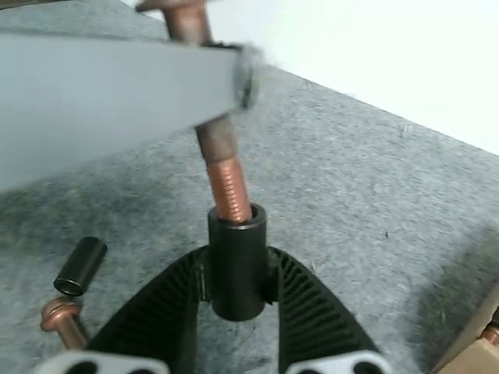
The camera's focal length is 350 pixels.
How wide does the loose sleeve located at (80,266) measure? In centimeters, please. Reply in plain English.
Roughly 1.8 cm.
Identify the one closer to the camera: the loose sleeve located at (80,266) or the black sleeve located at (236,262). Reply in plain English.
The black sleeve sits closer.
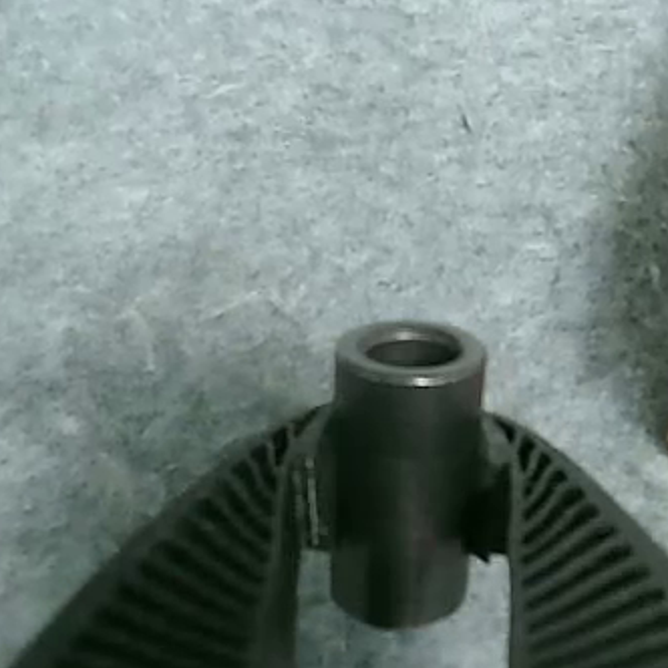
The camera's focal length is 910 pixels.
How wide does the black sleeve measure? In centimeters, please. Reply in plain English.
Roughly 2.2 cm.
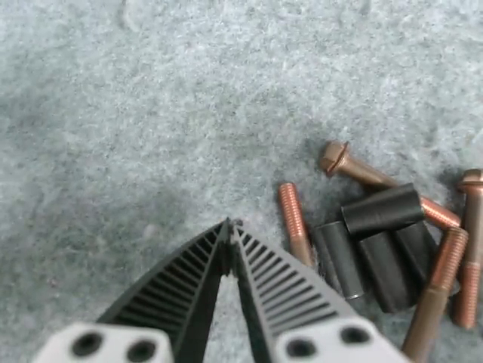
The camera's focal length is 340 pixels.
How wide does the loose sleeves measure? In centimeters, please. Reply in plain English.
Roughly 1.7 cm.
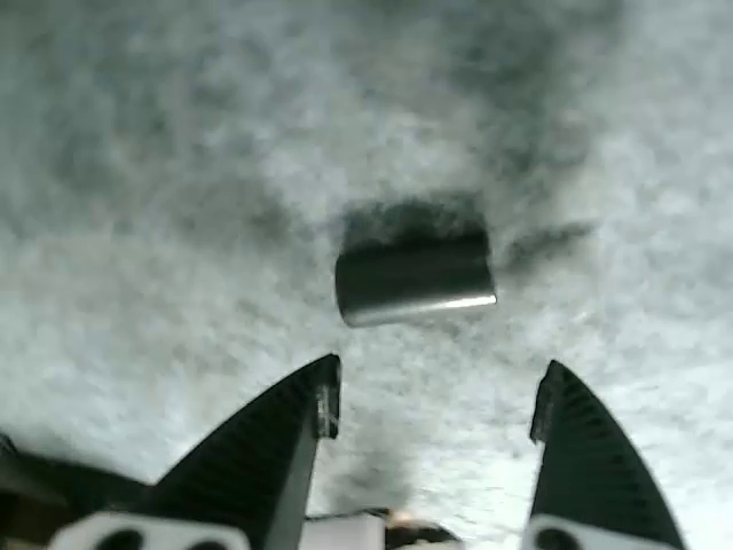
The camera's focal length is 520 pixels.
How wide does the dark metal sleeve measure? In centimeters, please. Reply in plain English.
Roughly 1.8 cm.
